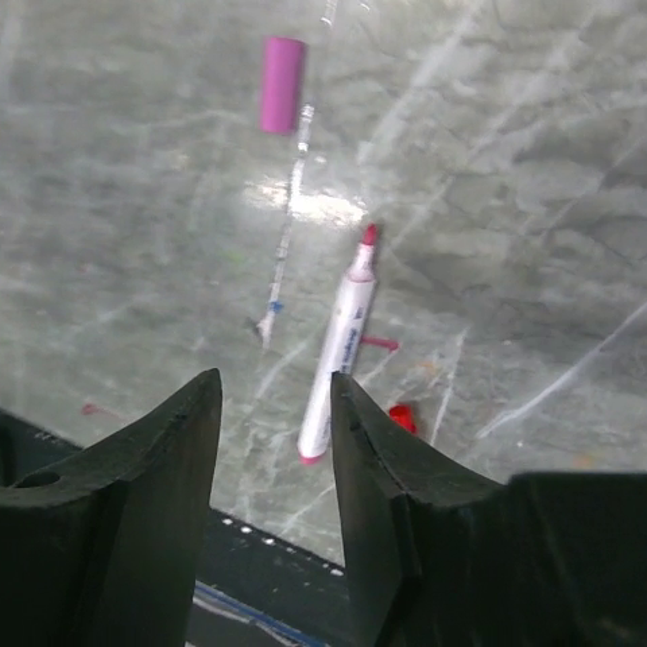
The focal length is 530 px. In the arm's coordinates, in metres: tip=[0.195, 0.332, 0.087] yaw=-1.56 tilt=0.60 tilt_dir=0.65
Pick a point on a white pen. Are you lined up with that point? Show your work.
White pen: at (352, 306)
Where the gripper would land, going straight down: (347, 303)
Gap right in the image: about 0.002 m
Gap up in the image: about -0.001 m
Image right, in the arm's axes = (cos(yaw), sin(yaw)) = (cos(-1.56), sin(-1.56)) = (0.011, -1.000)
Image up, in the arm's axes = (-sin(yaw), cos(yaw)) = (1.000, 0.011)
Move = gap right * image right + gap up * image up = 0.002 * (0.011, -1.000) + (-0.001) * (1.000, 0.011) = (-0.001, -0.002) m
Goal = tip + move = (0.195, 0.332) + (-0.001, -0.002) = (0.194, 0.330) m
Distance to move = sqrt((-0.001)^2 + (-0.002)^2) = 0.002 m
Lined up (within 0.02 m)? 0.002 < 0.02, so yes
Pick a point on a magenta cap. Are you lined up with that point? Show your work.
Magenta cap: at (283, 53)
Where the gripper would land, going straight down: (347, 303)
Gap right in the image: about -0.025 m
Gap up in the image: about 0.088 m
Image right, in the arm's axes = (cos(yaw), sin(yaw)) = (cos(-1.56), sin(-1.56)) = (0.011, -1.000)
Image up, in the arm's axes = (-sin(yaw), cos(yaw)) = (1.000, 0.011)
Move = gap right * image right + gap up * image up = -0.025 * (0.011, -1.000) + 0.088 * (1.000, 0.011) = (0.088, 0.026) m
Goal = tip + move = (0.195, 0.332) + (0.088, 0.026) = (0.283, 0.358) m
Distance to move = sqrt(0.088^2 + 0.026^2) = 0.092 m
Lined up (within 0.02 m)? 0.092 >= 0.02, so no
